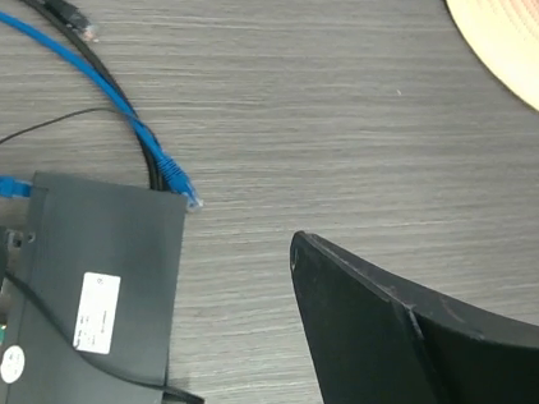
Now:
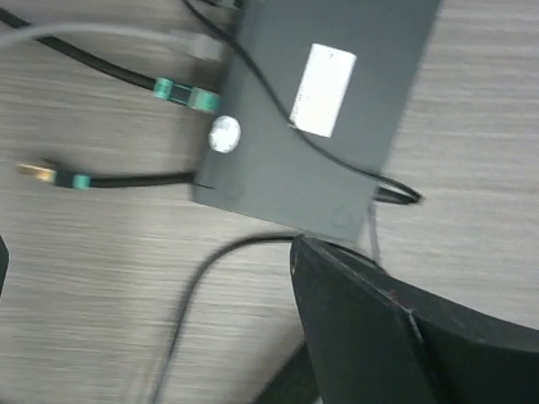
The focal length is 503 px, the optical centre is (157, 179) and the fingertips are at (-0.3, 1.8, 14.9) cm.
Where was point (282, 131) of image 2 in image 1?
[67, 354]
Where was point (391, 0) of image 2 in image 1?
[142, 230]
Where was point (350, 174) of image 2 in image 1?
[134, 388]
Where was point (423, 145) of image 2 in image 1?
[206, 347]
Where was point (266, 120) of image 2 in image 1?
[50, 346]
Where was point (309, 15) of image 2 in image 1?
[77, 249]
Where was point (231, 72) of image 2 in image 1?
[14, 304]
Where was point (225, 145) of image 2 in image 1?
[13, 375]
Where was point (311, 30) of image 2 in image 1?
[81, 260]
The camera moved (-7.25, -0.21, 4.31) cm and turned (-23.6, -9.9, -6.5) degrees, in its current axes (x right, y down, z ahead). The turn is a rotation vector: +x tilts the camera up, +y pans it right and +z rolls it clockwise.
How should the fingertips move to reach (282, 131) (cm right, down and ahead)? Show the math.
In image 1: (67, 354)
Lens distortion: small
With the camera's turn undone = (67, 354) rotated by (23.6, 9.9, 6.5) degrees = (152, 133)
Shift in x = 152 - 282 = -130 px
Pixels from centre = 152 - 157 = -5 px
Depth = (focal length · move right - pixels from centre · move ahead) / shift = (503 · (-7.25) - (-5) · 4.31) / (-130) = (-3646.75 - (-21.55)) / (-130) = -3625.2 / (-130) = 27.9 cm
Right of the camera = (x - centre x) · depth / focal length = (282 - 157) · 27.9 / 503 = 6.9 cm
Down from the camera = (y - centre y) · depth / focal length = (131 - 179) · 27.9 / 503 = -2.7 cm
From the fingertips = (right, down, depth) - fingertips = (6.9, -2.7, 27.9) - (-0.3, 1.8, 14.9) = (7.2, -4.5, 13.0) cm
If I closed now, would that point be between the fingertips? no
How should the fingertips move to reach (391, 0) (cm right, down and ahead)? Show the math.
In image 1: (142, 230)
Lens distortion: small
With the camera's turn undone = (142, 230) rotated by (23.6, 9.9, 6.5) degrees = (238, 20)
Shift in x = 238 - 391 = -153 px
Pixels from centre = 238 - 157 = 81 px
Depth = (focal length · move right - pixels from centre · move ahead) / shift = (503 · (-7.25) - 81 · 4.31) / (-153) = (-3646.75 - 349.11) / (-153) = -3995.86 / (-153) = 26.1 cm
Right of the camera ≈ 12.3 cm
Down from the camera ≈ -9.4 cm
From the fingertips = (right, down, depth) - fingertips = (12.3, -9.4, 26.1) - (-0.3, 1.8, 14.9) = (12.6, -11.2, 11.2) cm
If I closed now, would that point be between the fingertips? no
